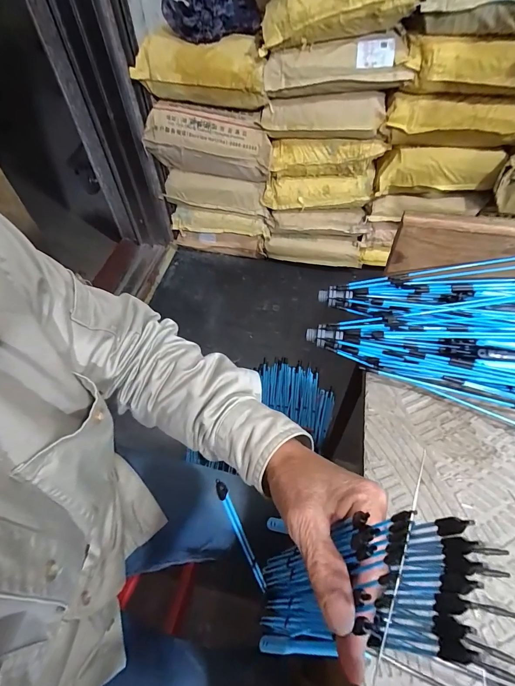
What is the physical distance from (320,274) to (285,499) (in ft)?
4.429

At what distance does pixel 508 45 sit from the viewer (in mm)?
909

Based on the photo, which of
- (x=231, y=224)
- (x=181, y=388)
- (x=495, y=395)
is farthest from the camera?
(x=231, y=224)

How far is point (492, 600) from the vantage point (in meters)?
0.251

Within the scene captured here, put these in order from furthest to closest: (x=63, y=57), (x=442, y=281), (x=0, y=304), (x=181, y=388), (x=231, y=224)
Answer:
1. (x=231, y=224)
2. (x=63, y=57)
3. (x=442, y=281)
4. (x=181, y=388)
5. (x=0, y=304)

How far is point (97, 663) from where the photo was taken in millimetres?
374

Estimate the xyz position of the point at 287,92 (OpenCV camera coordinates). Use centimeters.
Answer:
(9.1, -76.7, 105.5)

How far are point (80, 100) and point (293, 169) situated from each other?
753 mm

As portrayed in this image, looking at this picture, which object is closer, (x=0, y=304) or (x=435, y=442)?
(x=0, y=304)

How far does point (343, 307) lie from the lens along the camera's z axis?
38.9 centimetres

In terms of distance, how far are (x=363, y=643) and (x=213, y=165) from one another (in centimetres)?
135.9

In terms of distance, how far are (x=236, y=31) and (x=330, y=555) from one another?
134.4 centimetres

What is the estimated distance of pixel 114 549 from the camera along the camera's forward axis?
0.390 meters

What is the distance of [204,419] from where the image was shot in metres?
0.289

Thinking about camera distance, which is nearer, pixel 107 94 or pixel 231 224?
pixel 107 94

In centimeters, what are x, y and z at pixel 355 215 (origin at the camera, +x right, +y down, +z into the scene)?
(37.4, -48.5, 131.3)

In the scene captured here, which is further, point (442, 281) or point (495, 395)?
point (442, 281)

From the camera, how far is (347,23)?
3.021 ft

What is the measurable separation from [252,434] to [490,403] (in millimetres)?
241

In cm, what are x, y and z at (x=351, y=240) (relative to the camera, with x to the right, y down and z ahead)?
(37.7, -41.0, 138.5)

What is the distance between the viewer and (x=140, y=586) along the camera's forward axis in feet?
2.721

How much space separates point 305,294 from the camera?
4.660 feet

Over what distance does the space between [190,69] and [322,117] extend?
432mm
